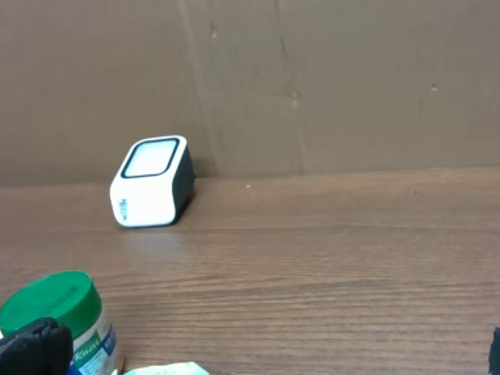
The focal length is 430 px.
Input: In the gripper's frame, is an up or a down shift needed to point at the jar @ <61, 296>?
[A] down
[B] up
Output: A
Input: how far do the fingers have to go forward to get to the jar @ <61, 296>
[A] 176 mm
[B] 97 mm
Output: A
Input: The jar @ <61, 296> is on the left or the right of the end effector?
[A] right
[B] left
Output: B
